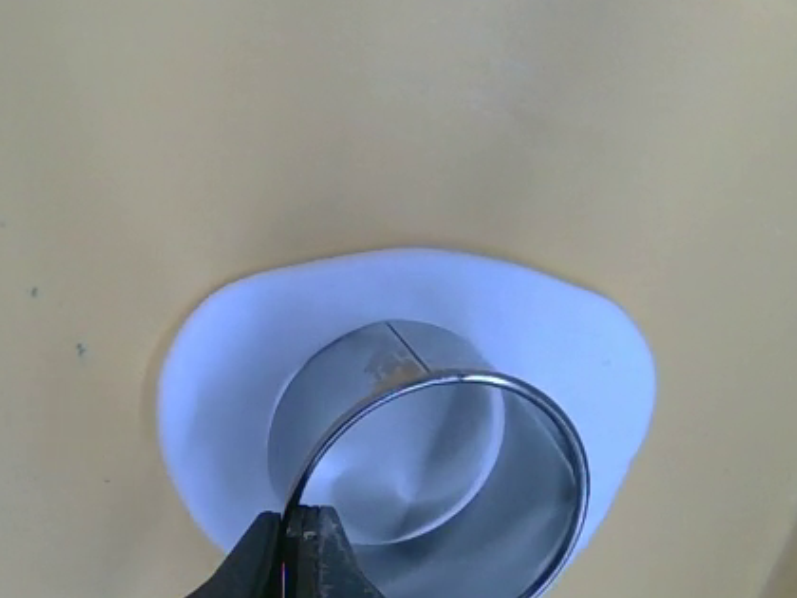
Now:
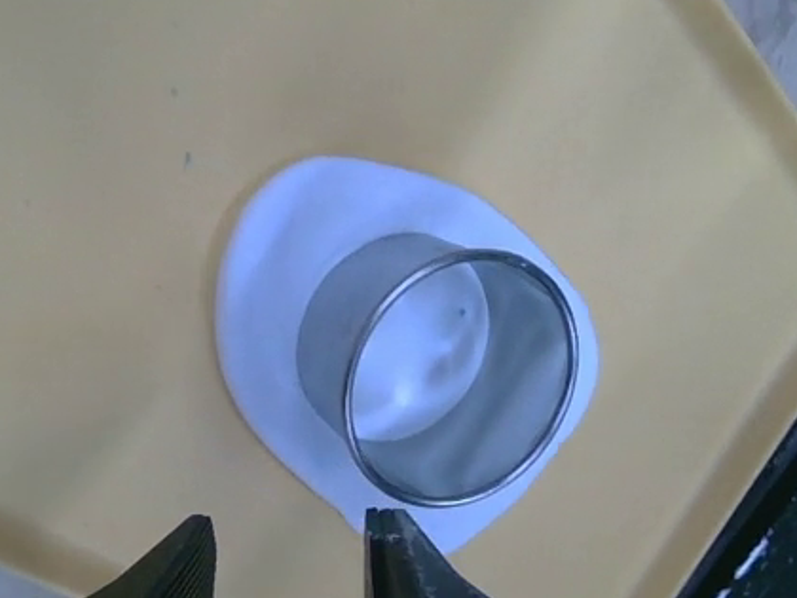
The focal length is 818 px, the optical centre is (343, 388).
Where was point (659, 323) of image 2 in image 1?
[727, 276]
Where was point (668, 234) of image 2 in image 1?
[710, 171]
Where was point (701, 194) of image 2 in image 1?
[743, 105]
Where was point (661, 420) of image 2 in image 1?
[763, 377]
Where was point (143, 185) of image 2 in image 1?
[45, 393]
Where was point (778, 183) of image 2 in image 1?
out of view
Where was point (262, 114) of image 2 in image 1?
[141, 268]
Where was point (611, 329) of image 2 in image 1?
[664, 308]
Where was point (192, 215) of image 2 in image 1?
[110, 399]
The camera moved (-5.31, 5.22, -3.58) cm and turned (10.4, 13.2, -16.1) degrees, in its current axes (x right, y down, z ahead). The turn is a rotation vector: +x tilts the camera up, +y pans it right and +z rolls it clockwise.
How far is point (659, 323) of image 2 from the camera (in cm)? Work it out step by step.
In image 1: (727, 276)
Lens distortion: small
Corrected for the turn = (727, 276) rotated by (-10.4, -13.2, 16.1) degrees = (513, 504)
Shift in y = 504 - 323 = 181 px
Pixels from centre = 504 - 388 = 116 px
Depth = (focal length * move down - pixels from centre * move ahead) / shift = (818 * 5.22 - 116 * (-3.58)) / 181 = (4269.96 - (-415.28)) / 181 = 4685.24 / 181 = 25.9 cm
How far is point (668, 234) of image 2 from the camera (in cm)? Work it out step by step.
In image 1: (710, 171)
Lens distortion: small
Corrected for the turn = (710, 171) rotated by (-10.4, -13.2, 16.1) degrees = (519, 407)
Shift in y = 407 - 234 = 173 px
Pixels from centre = 407 - 388 = 19 px
Depth = (focal length * move down - pixels from centre * move ahead) / shift = (818 * 5.22 - 19 * (-3.58)) / 173 = (4269.96 - (-68.02)) / 173 = 4337.98 / 173 = 25.1 cm
